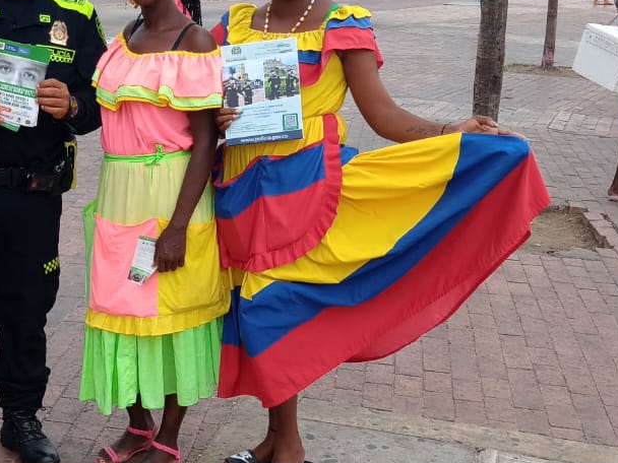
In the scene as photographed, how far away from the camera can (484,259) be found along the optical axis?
12.0 feet

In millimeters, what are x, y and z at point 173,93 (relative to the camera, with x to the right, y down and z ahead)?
(-404, -410, 3386)

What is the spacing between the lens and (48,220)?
360 centimetres

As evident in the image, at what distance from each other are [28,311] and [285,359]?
33.5 inches

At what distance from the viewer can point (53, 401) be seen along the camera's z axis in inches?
174

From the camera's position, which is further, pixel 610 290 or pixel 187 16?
pixel 610 290

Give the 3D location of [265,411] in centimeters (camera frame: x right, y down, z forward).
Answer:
(-17, 70, 448)

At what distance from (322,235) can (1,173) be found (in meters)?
1.01

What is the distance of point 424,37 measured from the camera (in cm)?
2111

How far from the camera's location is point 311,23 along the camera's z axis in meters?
3.55

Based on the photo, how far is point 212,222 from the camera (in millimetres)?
3610

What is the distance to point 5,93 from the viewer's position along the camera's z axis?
10.8ft

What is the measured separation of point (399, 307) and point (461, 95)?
1012cm

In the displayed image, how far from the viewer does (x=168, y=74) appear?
11.1ft

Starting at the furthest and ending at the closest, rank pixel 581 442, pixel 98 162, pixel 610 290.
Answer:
pixel 98 162 > pixel 610 290 > pixel 581 442

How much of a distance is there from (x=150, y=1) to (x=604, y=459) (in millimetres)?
2293

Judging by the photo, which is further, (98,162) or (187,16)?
(98,162)

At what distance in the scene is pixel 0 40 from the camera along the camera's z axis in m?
3.35

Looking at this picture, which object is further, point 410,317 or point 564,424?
point 564,424

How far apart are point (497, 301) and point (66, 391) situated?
253 cm

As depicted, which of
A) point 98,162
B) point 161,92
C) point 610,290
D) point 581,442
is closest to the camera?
point 161,92

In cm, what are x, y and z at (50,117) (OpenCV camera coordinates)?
(-78, -35, 341)

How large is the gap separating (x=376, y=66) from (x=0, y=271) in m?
1.36
